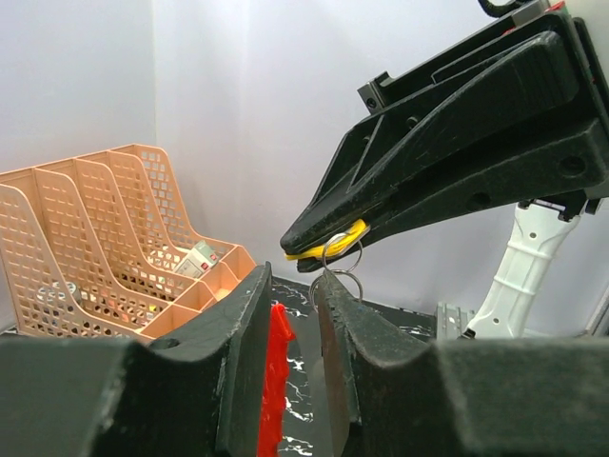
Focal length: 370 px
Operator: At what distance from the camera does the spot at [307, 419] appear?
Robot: 53.4 centimetres
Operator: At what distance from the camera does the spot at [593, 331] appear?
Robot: 73.0 centimetres
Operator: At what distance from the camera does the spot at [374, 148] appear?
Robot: 17.6 centimetres
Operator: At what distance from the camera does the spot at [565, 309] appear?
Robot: 74.6 centimetres
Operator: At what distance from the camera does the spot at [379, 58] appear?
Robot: 68.9 centimetres
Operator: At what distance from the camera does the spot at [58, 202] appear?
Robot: 60.7 centimetres
